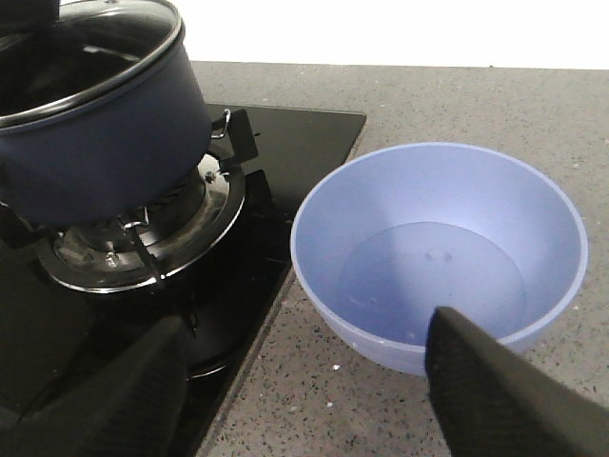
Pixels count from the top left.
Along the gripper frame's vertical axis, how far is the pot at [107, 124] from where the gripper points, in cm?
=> 2.7 cm up
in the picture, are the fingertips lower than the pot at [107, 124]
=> yes
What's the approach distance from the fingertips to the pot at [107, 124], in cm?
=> 17.4 cm
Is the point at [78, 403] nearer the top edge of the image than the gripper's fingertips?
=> no
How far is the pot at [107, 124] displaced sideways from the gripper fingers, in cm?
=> 11.3 cm left
